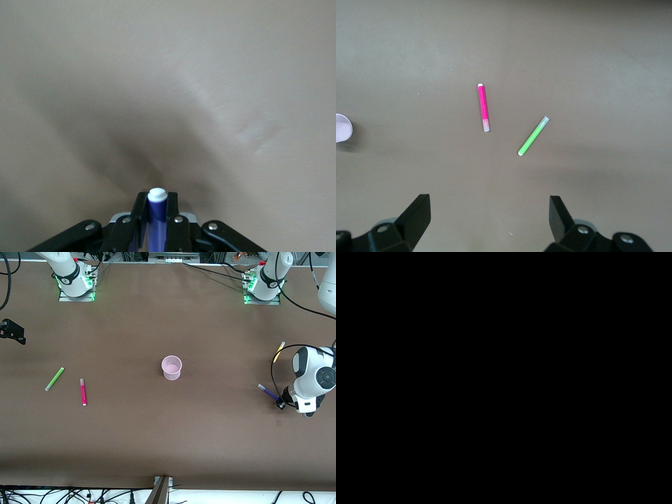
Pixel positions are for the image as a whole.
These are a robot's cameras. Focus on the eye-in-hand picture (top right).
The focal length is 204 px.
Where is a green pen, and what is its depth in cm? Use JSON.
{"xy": [534, 135], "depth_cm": 56.9}
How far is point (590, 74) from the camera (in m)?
0.55
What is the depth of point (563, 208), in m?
0.13
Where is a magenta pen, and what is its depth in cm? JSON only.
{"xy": [483, 107], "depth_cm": 56.1}
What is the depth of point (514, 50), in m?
0.54
